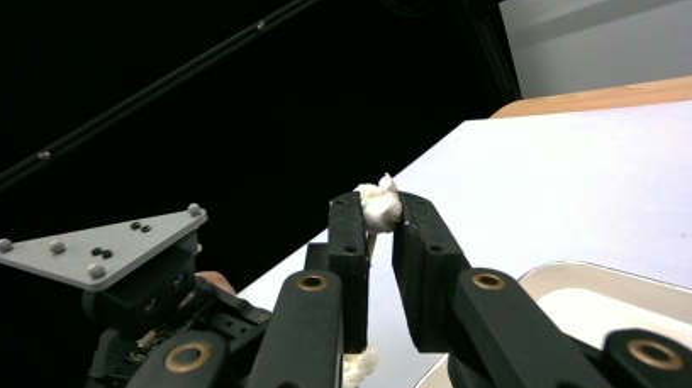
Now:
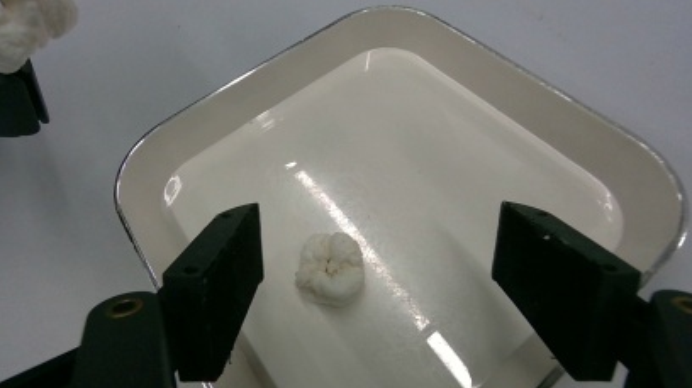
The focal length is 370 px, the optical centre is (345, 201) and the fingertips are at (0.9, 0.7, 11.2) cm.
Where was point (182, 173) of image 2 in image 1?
out of view
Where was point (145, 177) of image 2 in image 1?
out of view
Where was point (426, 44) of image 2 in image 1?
[590, 282]
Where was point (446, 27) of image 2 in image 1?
[601, 269]
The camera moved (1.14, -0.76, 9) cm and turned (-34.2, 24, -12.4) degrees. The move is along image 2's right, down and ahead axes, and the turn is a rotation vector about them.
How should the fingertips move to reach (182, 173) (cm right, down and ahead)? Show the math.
In image 1: out of view, so can't triangulate
Estimated depth ≈ 15.4 cm
Right of the camera = (x - centre x) * depth / focal length = (182 - 345) * 15.4 / 370 = -6.8 cm
Down from the camera = (y - centre y) * depth / focal length = (173 - 201) * 15.4 / 370 = -1.2 cm
From the fingertips = (right, down, depth) - fingertips = (-6.8, -1.2, 15.4) - (0.9, 0.7, 11.2) = (-7.7, -1.9, 4.2) cm
Is that point where the fingertips would close? no
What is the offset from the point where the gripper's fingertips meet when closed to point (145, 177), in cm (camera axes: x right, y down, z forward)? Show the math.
In image 1: out of view, so can't triangulate
Estimated depth ≈ 14.3 cm
Right of the camera = (x - centre x) * depth / focal length = (145 - 345) * 14.3 / 370 = -7.7 cm
Down from the camera = (y - centre y) * depth / focal length = (177 - 201) * 14.3 / 370 = -0.9 cm
From the fingertips = (right, down, depth) - fingertips = (-7.7, -0.9, 14.3) - (0.9, 0.7, 11.2) = (-8.6, -1.6, 3.1) cm
Is that point where the fingertips would close? no
